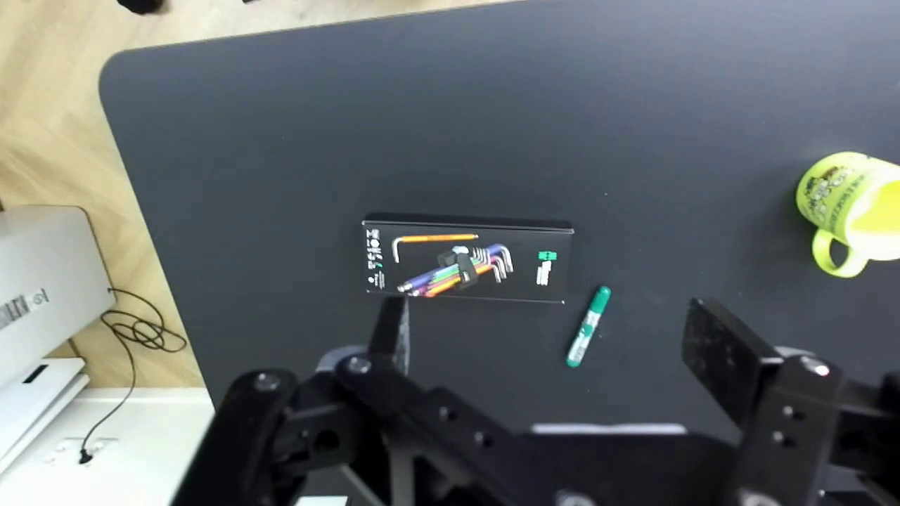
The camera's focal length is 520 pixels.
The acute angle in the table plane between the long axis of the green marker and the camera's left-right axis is 74°.
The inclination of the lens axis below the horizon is 65°.
